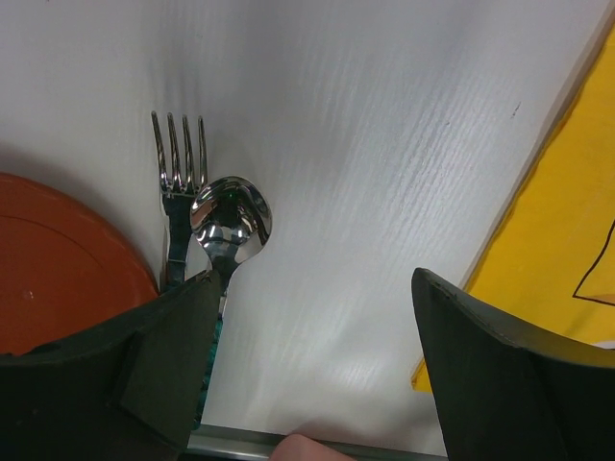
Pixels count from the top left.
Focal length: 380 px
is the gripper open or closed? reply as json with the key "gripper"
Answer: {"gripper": "open"}
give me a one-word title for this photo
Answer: cutlery
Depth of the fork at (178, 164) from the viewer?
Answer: about 187 mm
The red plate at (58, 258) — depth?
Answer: about 212 mm
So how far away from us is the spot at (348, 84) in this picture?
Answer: about 174 mm
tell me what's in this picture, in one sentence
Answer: a fork and a spoon lie side by side on a pale surface, with part of a reddish-orange plate on the left, something flat and yellow on the right, and two dark gripper fingers at the bottom.
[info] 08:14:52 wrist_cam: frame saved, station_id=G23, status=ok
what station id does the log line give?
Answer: the station id is G23.
